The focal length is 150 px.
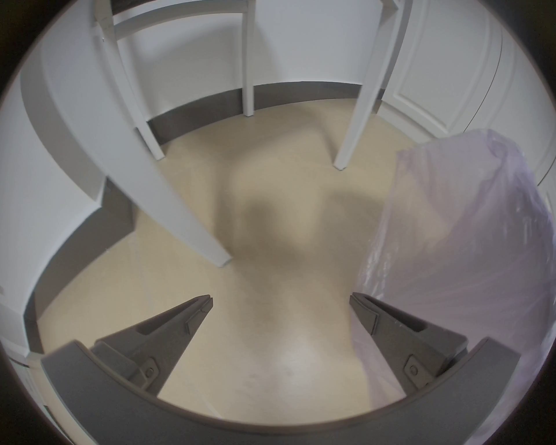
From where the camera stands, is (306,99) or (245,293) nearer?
(245,293)

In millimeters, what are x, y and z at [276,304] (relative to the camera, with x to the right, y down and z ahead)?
(-2, 116, 199)

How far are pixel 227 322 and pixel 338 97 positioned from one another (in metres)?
1.020

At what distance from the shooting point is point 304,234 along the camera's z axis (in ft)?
0.830

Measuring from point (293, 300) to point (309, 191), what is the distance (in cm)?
20.5

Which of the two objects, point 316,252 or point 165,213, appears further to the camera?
point 316,252

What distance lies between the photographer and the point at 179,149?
357 mm

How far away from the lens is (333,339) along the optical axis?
0.577 ft

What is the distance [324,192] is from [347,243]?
0.114 m

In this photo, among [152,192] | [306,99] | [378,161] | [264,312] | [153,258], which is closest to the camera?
[152,192]

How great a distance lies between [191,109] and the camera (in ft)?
1.134

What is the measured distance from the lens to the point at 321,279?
0.219m

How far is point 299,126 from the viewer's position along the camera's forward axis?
430 mm

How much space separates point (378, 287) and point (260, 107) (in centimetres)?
64.8

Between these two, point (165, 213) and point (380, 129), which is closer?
point (165, 213)

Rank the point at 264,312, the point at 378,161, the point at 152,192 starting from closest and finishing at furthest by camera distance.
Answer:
1. the point at 152,192
2. the point at 264,312
3. the point at 378,161

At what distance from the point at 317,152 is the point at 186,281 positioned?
1.321 ft

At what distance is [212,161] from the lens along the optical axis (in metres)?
0.331

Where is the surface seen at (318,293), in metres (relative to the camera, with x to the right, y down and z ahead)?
(0.061, 0.105, 0.209)

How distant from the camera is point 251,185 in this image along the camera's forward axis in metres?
0.299

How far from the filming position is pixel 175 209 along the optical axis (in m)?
0.092

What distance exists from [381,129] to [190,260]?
2.637 ft

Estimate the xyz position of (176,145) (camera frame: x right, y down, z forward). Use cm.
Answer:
(-30.3, -23.4, 36.6)
